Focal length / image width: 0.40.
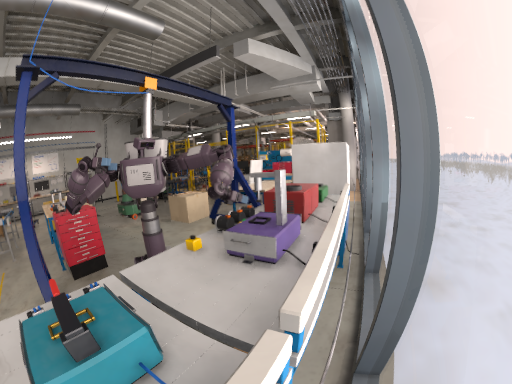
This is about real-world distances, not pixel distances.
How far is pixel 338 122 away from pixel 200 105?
5.337 metres

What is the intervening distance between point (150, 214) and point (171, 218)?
3652mm

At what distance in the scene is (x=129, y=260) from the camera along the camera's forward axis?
8.207 feet

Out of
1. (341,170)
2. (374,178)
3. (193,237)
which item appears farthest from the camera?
(341,170)

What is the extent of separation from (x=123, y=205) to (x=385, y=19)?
5.923 metres

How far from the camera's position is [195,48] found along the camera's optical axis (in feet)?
14.988

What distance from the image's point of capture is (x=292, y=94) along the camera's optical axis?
6.114 metres

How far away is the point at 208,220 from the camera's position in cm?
455.8

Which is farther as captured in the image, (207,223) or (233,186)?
(207,223)

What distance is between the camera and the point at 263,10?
10.397 ft

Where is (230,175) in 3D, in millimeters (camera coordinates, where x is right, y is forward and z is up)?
(-135, 1071, 87)

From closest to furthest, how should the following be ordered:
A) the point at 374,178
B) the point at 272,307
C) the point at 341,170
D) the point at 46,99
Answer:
the point at 272,307
the point at 374,178
the point at 341,170
the point at 46,99

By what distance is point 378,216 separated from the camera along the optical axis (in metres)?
1.647

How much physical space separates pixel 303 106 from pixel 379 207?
7.390 meters

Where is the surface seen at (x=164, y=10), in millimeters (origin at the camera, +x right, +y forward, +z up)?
(-1909, 2752, 3786)

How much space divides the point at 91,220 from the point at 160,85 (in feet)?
6.459

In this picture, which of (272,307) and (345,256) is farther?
(345,256)

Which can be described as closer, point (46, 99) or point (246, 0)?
point (246, 0)

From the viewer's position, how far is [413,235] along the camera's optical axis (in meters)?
0.562

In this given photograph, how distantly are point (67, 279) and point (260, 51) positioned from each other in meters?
5.360

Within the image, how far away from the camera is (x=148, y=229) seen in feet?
4.282

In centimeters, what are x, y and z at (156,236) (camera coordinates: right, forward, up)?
(-71.7, 132.9, -32.1)

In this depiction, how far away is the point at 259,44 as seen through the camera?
12.078 ft
